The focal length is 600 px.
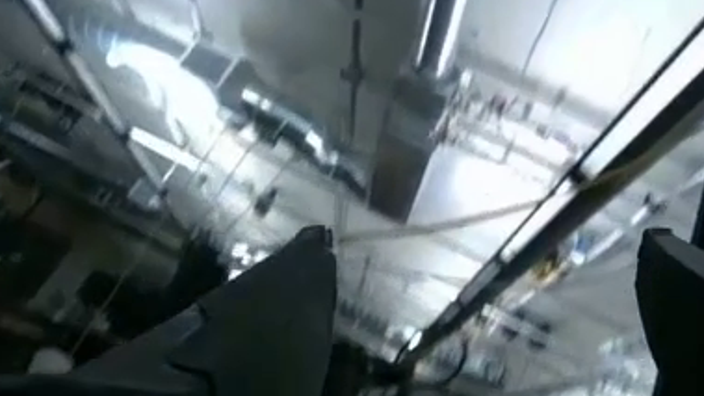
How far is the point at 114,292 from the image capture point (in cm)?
554.8

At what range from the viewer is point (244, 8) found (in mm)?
3862

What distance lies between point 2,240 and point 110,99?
4.806 feet

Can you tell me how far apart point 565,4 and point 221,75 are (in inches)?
100.66

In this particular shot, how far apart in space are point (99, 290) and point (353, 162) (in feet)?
8.16

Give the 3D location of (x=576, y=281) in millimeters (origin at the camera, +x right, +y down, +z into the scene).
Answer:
(1523, 568, 3961)

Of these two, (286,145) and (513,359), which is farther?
(513,359)

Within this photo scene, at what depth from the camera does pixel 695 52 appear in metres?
1.23

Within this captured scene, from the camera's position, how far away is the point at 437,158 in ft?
13.23

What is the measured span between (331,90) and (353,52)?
50.9cm

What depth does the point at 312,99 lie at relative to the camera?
440.3cm

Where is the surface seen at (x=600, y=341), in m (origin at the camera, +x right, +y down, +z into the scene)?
(1.911, 1.100, 4.492)

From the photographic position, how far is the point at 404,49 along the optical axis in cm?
343.7

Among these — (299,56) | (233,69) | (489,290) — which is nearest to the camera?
(489,290)

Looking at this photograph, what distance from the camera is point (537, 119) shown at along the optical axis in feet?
10.86

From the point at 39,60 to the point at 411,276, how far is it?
3456mm

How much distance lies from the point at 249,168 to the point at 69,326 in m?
1.90

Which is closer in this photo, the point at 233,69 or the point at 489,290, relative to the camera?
the point at 489,290

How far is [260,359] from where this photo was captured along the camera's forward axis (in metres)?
0.07

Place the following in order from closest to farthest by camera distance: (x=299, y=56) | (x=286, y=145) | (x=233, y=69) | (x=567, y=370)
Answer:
(x=299, y=56) → (x=233, y=69) → (x=286, y=145) → (x=567, y=370)

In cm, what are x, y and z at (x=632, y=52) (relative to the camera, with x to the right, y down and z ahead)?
(129.6, -66.7, 259.5)

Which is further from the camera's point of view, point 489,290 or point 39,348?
point 39,348

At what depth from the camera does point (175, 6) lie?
4.19 meters
